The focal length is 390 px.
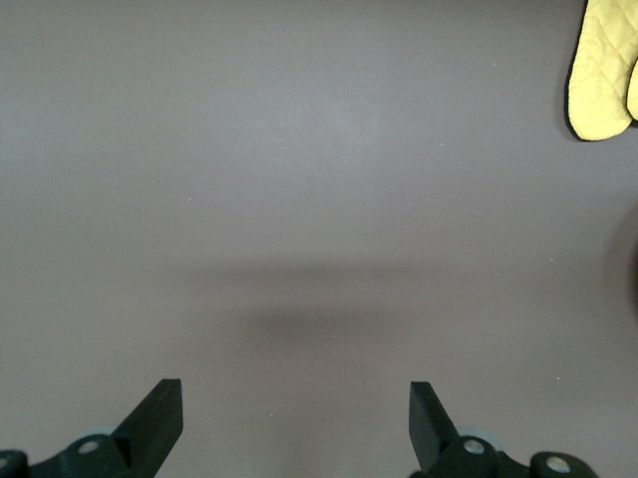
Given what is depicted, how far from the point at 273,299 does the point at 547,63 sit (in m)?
0.517

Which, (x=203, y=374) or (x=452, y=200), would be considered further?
(x=203, y=374)

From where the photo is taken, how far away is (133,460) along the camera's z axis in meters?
0.115

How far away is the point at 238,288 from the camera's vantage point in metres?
0.583

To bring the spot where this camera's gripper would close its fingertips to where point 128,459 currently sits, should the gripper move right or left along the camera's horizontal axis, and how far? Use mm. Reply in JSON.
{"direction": "left", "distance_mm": 46}

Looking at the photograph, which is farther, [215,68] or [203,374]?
[203,374]

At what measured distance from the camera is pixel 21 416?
2.022 feet

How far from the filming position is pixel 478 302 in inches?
23.20

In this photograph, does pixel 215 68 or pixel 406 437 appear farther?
pixel 406 437

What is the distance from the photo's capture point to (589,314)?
1.946 ft

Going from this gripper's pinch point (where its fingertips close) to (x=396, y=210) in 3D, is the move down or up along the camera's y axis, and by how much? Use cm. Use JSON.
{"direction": "up", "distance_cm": 11.0}

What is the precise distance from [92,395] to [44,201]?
0.312 m

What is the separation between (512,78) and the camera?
1.767 feet

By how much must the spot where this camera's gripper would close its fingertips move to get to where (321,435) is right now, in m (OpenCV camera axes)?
(0.009, 0.250, 0.459)

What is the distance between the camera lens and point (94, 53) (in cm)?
53.1

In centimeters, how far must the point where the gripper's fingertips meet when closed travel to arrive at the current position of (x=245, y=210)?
42.7

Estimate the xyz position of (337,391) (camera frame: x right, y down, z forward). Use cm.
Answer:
(2.4, 23.6, 61.1)

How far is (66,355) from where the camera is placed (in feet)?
1.971

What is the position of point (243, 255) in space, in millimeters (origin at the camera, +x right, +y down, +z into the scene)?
(-116, 18, 574)

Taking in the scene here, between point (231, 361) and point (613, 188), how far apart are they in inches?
24.81

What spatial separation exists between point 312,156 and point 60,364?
51.1cm

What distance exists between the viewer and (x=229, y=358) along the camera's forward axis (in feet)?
1.973

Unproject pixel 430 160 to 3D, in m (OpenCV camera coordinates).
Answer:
(0.155, -0.119, 0.555)

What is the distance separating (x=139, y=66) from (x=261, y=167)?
8.63 inches

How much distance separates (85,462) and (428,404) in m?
0.100
